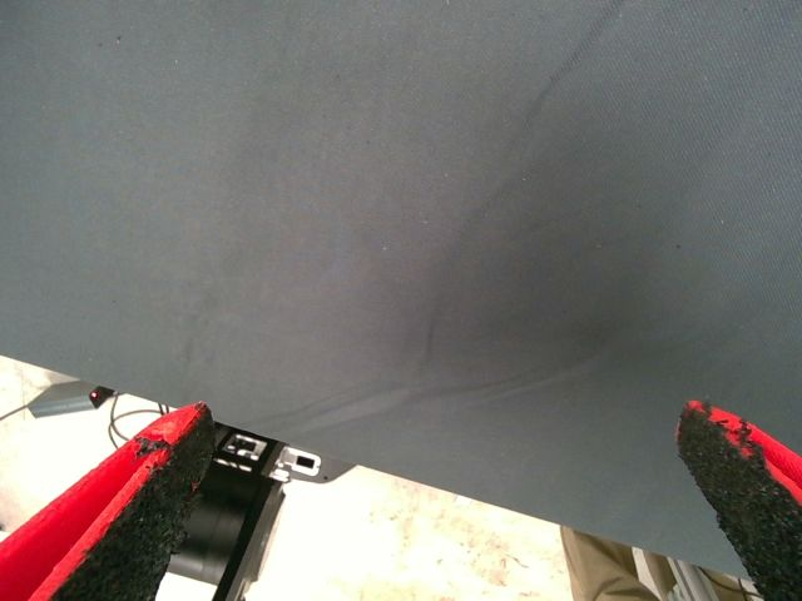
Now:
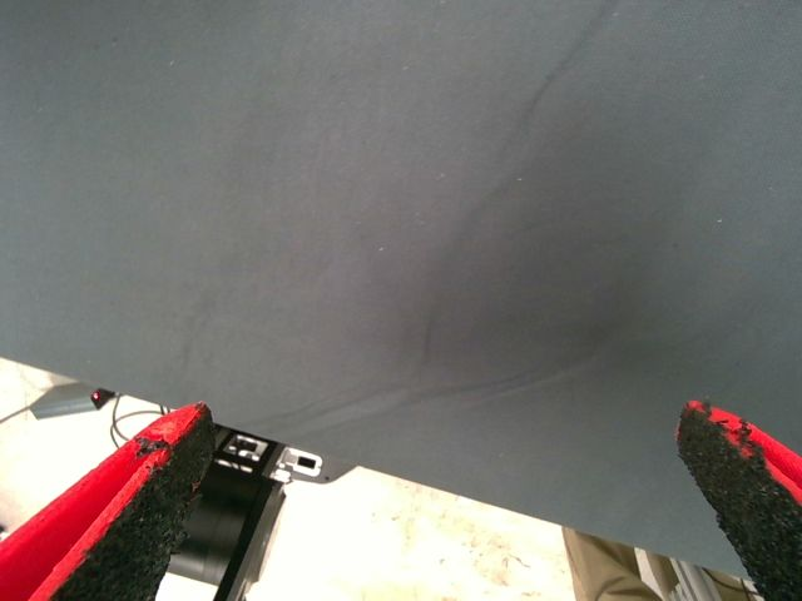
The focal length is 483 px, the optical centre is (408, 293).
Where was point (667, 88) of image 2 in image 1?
[671, 89]
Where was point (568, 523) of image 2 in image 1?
[567, 524]
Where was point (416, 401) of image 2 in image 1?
[418, 400]
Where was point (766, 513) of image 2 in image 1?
on the gripper
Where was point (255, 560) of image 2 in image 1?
[254, 559]
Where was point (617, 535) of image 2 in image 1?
[617, 535]
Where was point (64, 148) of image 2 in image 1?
[67, 146]
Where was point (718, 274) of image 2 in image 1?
[720, 275]
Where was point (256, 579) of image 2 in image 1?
[255, 578]
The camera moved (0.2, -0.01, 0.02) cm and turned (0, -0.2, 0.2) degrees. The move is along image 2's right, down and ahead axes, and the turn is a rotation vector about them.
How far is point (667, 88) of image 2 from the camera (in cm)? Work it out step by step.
Match in image 1: (671, 89)
Lens distortion: small
Without the rotation = (671, 89) rotated by (0, 0.2, -0.2) degrees = (672, 88)
Disparity in x = 672 − 667 = 5 px, too small to triangulate
Depth by eye ≈ 18.7 cm
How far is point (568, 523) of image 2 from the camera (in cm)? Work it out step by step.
Match in image 1: (567, 524)
Lens distortion: small
Without the rotation = (567, 524) rotated by (0, 0.2, -0.2) degrees = (570, 524)
Disparity in x = 570 − 568 = 2 px, too small to triangulate
Depth by eye ≈ 28.6 cm
